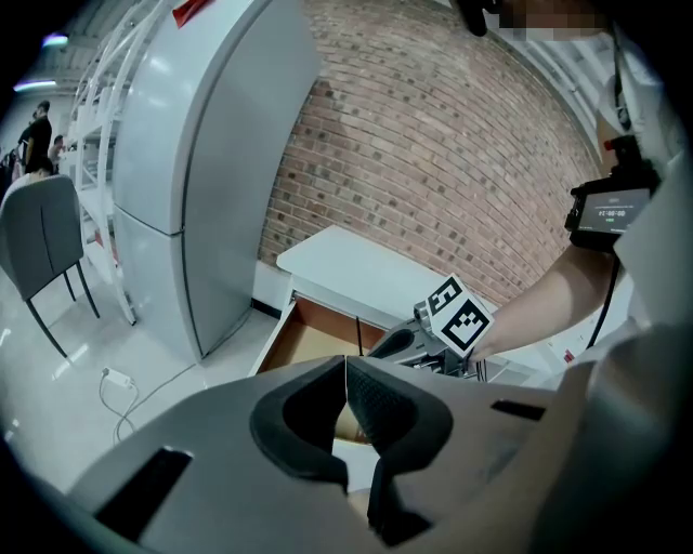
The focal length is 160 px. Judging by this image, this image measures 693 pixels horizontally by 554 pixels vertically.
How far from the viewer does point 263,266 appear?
96.9cm

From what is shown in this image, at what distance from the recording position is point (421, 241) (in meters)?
0.839

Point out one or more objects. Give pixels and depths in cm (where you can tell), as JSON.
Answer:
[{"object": "grey chair", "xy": [42, 238]}, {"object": "drawer", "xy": [308, 335], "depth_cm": 48.4}, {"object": "brick wall", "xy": [456, 142], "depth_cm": 59.8}, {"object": "tall grey cabinet", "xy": [206, 162]}]

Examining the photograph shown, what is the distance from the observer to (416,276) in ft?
2.118

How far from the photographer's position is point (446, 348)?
0.589 ft

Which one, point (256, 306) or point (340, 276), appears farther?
point (256, 306)

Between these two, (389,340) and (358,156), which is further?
(358,156)

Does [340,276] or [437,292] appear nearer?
[437,292]

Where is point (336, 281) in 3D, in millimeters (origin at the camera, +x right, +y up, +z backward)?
(-18, -11, -335)

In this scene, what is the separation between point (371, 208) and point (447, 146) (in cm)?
52.1

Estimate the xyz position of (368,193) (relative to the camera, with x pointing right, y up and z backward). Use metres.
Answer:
(0.119, 0.420, -0.766)

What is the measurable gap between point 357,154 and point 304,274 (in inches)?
28.28

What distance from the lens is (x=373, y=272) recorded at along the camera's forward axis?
0.476 m

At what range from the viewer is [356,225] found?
2.757 feet

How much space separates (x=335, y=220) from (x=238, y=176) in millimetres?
495

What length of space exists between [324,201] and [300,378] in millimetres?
860

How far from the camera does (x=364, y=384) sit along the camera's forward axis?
80mm

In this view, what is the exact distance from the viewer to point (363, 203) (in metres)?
0.790
